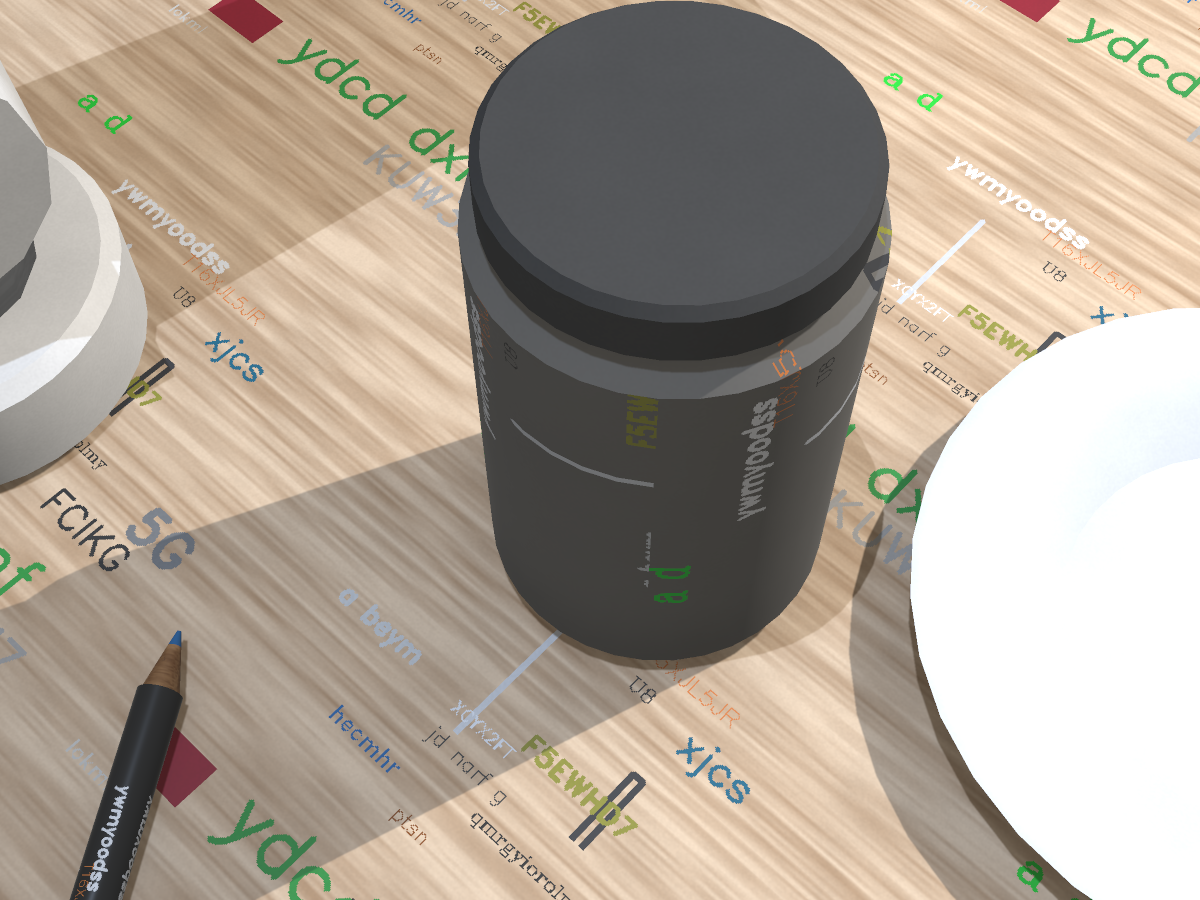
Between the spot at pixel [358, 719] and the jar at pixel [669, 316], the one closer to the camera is the jar at pixel [669, 316].
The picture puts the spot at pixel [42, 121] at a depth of 0.47 m.
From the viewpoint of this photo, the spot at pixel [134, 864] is 0.36 m away.
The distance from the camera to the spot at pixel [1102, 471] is 0.40 m.
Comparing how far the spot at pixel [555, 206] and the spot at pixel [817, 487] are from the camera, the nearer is the spot at pixel [555, 206].
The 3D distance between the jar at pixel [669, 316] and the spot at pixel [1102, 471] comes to 0.18 m.
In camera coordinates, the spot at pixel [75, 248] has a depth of 0.40 m.
